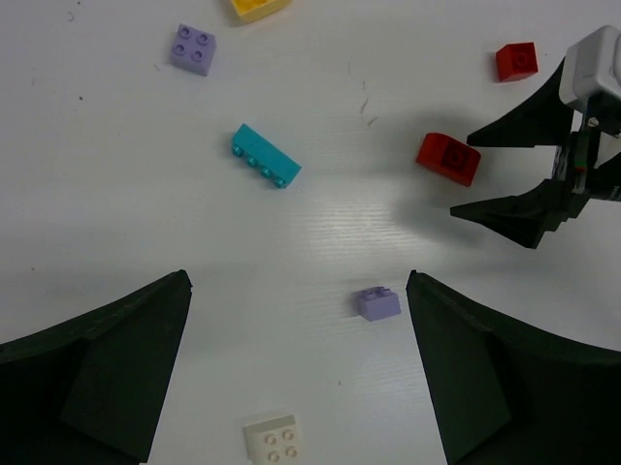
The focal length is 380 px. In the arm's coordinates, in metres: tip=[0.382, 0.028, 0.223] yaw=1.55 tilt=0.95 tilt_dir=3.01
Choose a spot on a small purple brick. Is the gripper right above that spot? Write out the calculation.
Small purple brick: at (192, 50)
Going straight down, the gripper lands at: (271, 269)
Offset right in the image ≈ -0.071 m
Offset up in the image ≈ 0.194 m
Image right, in the arm's axes = (cos(yaw), sin(yaw)) = (cos(1.55), sin(1.55)) = (0.021, 1.000)
Image up, in the arm's axes = (-sin(yaw), cos(yaw)) = (-1.000, 0.021)
Move = offset right × image right + offset up × image up = -0.071 × (0.021, 1.000) + 0.194 × (-1.000, 0.021) = (-0.195, -0.067) m
New position = tip + move = (0.382, 0.028) + (-0.195, -0.067) = (0.187, -0.039) m
Length of the move = √((-0.195)² + (-0.067)²) = 0.206 m
Lined up (within 0.02 m)? 0.206 ≥ 0.02, so no
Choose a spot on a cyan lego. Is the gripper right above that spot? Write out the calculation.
Cyan lego: at (262, 155)
Going straight down, the gripper lands at: (271, 269)
Offset right in the image ≈ -0.009 m
Offset up in the image ≈ 0.100 m
Image right, in the arm's axes = (cos(yaw), sin(yaw)) = (cos(1.55), sin(1.55)) = (0.021, 1.000)
Image up, in the arm's axes = (-sin(yaw), cos(yaw)) = (-1.000, 0.021)
Move = offset right × image right + offset up × image up = -0.009 × (0.021, 1.000) + 0.100 × (-1.000, 0.021) = (-0.100, -0.007) m
New position = tip + move = (0.382, 0.028) + (-0.100, -0.007) = (0.282, 0.021) m
Length of the move = √((-0.100)² + (-0.007)²) = 0.100 m
Lined up (within 0.02 m)? 0.100 ≥ 0.02, so no
